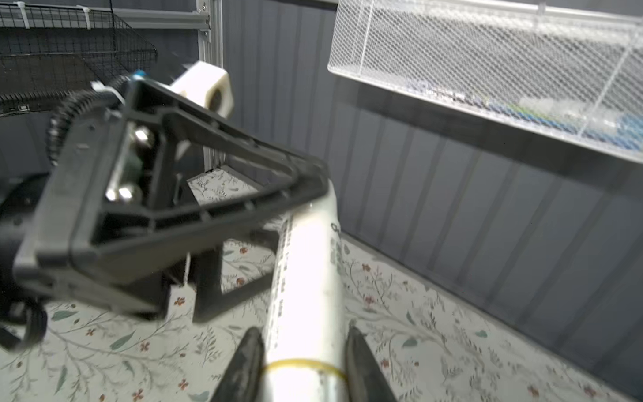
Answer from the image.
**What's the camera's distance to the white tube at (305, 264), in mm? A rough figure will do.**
Roughly 100 mm.

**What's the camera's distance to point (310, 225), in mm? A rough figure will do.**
Roughly 115 mm.

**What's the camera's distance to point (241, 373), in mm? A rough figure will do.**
Roughly 73 mm.

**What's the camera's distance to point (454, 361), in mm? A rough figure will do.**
Roughly 505 mm.

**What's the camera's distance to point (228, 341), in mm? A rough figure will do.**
Roughly 466 mm.

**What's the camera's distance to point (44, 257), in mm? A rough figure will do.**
Roughly 82 mm.

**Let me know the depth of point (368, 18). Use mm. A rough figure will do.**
404 mm.

